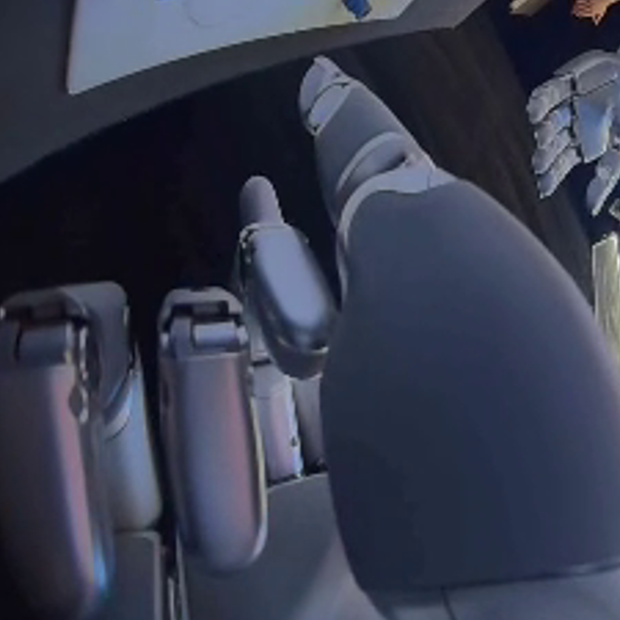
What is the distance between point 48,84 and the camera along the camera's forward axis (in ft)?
0.481

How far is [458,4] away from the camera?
1.775ft

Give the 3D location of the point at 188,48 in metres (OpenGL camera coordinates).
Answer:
(-0.080, 0.128, -0.204)

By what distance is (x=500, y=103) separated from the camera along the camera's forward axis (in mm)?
1744

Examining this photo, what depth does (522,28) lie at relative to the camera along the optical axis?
2.108 metres

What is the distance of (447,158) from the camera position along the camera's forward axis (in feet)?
3.526

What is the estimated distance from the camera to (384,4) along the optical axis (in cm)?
34.3

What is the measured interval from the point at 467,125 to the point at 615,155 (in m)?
1.153

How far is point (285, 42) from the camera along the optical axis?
297 mm

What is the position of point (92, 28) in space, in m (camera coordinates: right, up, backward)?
(-0.103, 0.097, -0.135)

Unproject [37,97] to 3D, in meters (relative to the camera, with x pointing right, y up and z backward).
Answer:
(-0.139, 0.078, -0.148)

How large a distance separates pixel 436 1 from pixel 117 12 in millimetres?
501

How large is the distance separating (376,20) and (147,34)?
0.331 meters

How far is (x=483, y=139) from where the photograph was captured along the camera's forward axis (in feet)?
4.503

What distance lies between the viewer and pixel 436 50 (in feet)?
4.166
